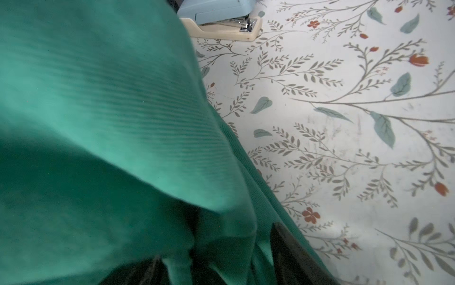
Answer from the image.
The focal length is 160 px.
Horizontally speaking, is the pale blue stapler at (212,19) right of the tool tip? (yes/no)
No
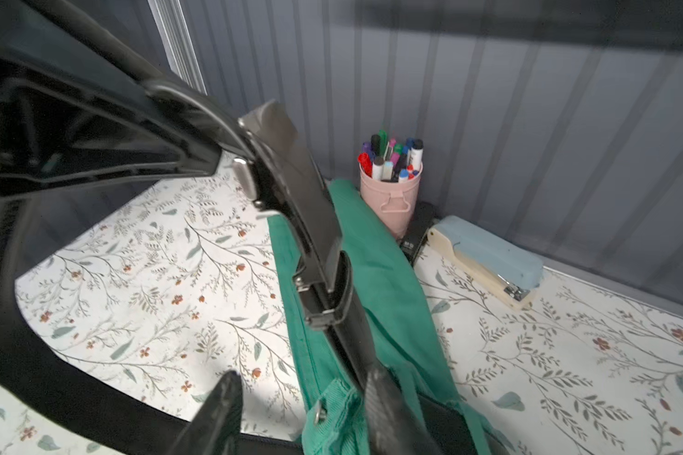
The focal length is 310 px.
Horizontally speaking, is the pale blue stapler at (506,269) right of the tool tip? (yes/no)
Yes
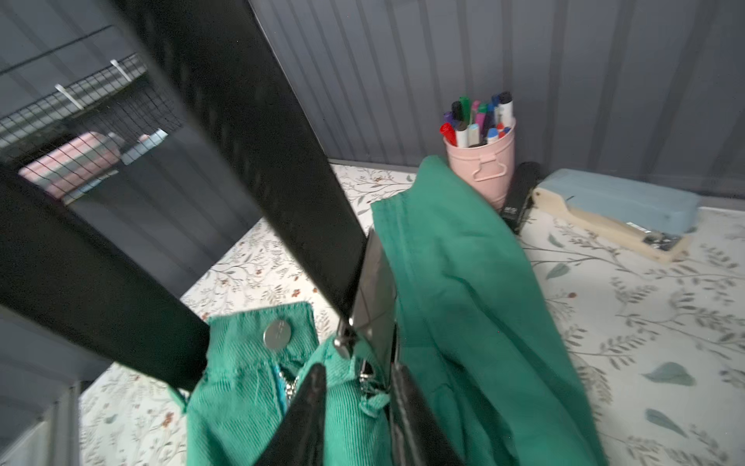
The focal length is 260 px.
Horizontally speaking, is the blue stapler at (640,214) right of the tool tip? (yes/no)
Yes
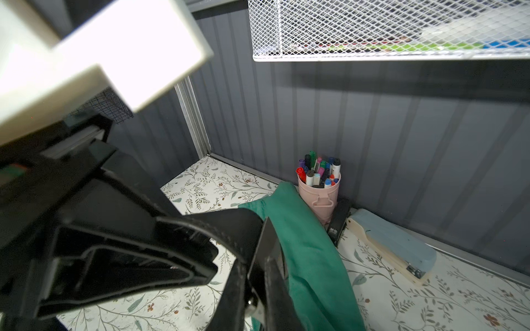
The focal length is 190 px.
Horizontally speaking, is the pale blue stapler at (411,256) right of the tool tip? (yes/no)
Yes
